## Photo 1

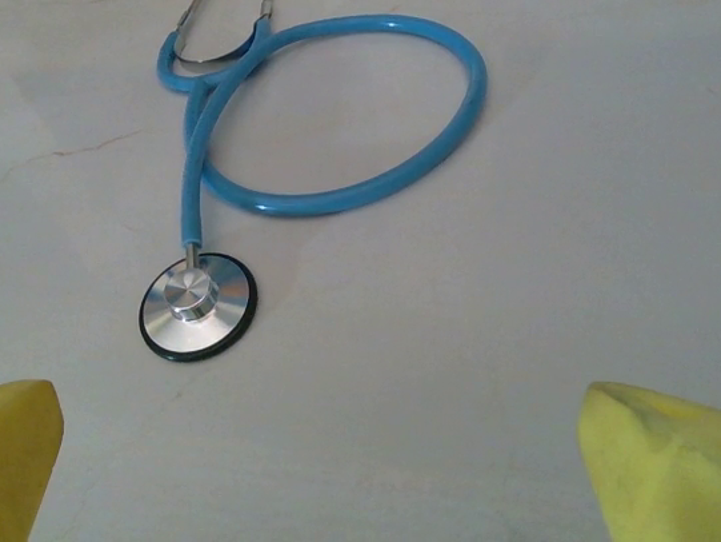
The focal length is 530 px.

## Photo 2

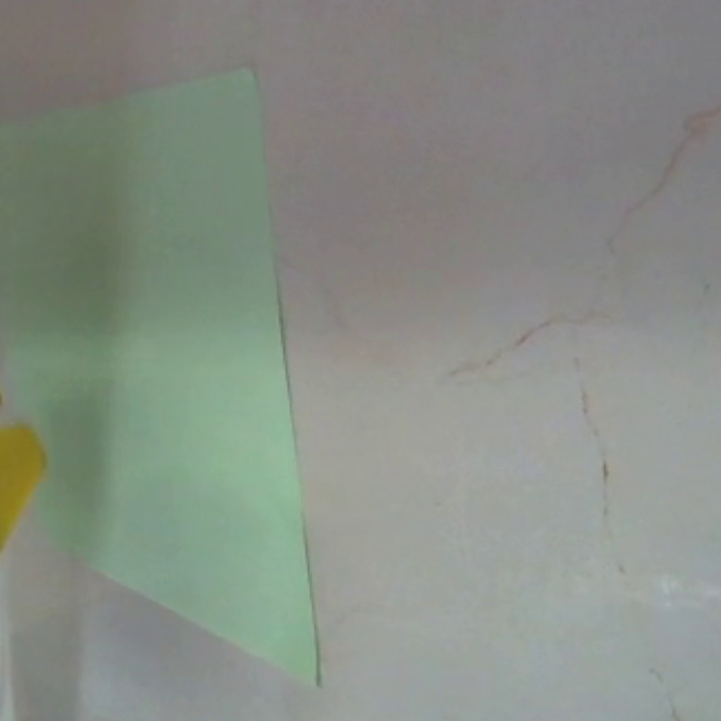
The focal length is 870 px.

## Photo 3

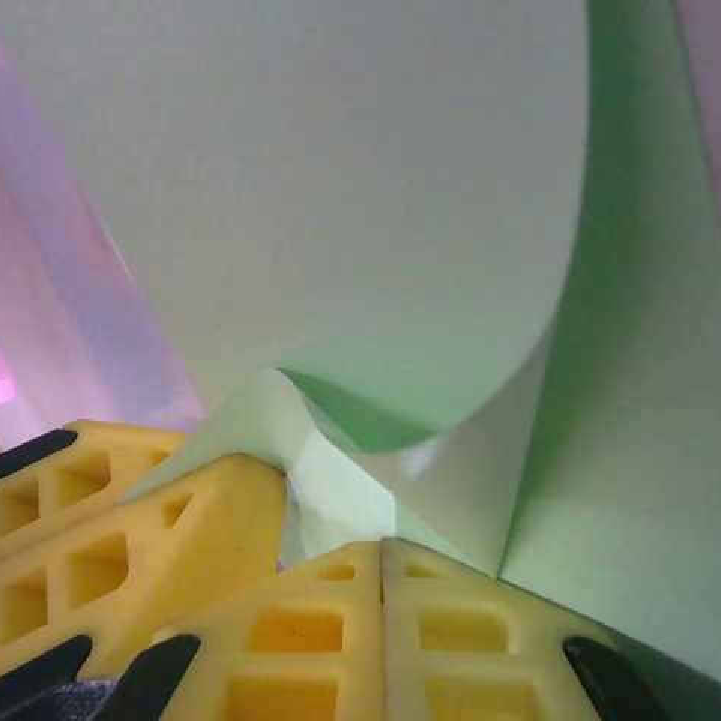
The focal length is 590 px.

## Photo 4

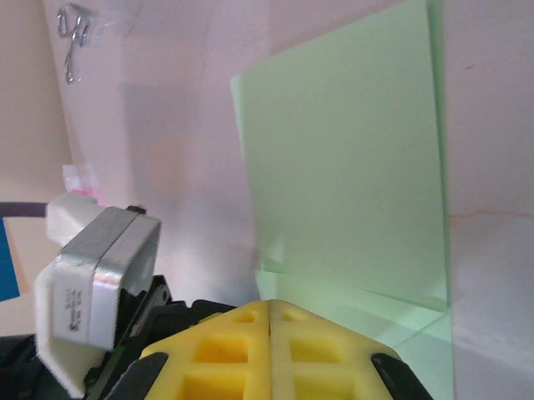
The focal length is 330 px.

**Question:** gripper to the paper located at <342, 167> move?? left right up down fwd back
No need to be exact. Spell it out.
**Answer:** Right: three centimetres, up: three centimetres, forward: five centimetres.

